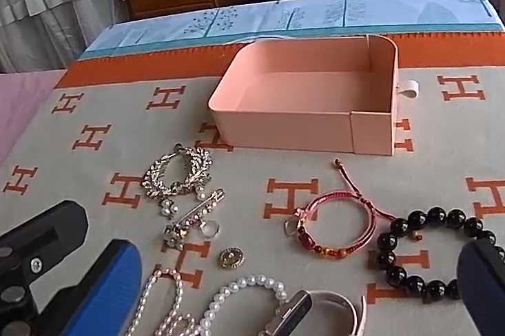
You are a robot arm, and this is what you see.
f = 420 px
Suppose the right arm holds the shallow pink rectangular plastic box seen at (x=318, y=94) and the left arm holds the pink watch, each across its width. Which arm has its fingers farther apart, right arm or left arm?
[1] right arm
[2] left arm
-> [1]
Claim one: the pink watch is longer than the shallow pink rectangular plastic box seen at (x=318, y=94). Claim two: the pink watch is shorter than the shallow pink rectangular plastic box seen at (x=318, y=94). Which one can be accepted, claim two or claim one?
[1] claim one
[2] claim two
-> [2]
